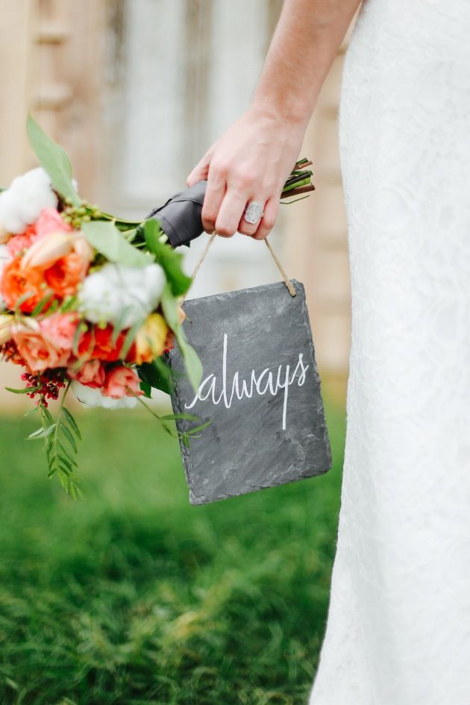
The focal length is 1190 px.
1. What is the depth value of the spot at 277,395? Answer in metres. Digits only.
1.118
2. Find the distance between the slate sign near 252,394 and the camera. Answer in metres. Digits only.
1.108
3. Camera distance of the spot at 251,419? Answer in metres. Digits only.
1.101
4. depth of the black ribbon wrap
Answer in metres. Digits only.
1.062
